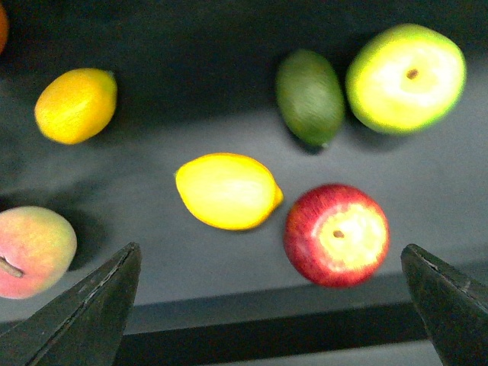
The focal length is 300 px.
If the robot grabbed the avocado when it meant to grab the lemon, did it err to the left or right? right
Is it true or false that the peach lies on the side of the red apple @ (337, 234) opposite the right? true
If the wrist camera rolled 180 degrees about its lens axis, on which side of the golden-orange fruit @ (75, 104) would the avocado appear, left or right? left
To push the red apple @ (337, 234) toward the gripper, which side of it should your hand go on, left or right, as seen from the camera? right
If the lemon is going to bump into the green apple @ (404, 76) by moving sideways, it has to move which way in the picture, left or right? right
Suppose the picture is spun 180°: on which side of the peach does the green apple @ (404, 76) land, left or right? left
